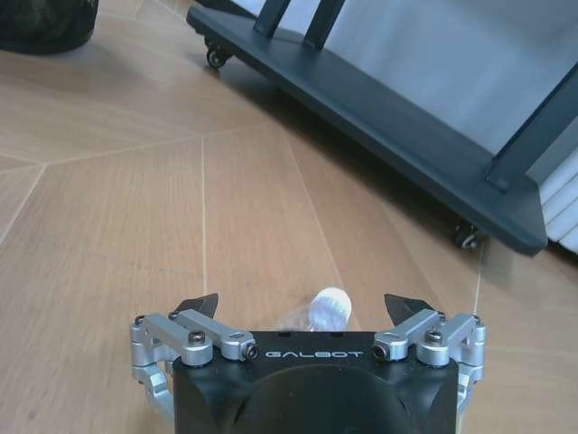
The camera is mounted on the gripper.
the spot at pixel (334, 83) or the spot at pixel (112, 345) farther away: the spot at pixel (334, 83)
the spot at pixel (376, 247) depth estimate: 43.5 cm
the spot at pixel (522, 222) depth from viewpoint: 47.2 cm
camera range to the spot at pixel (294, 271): 33.7 cm
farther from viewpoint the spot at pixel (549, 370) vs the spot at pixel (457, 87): the spot at pixel (457, 87)
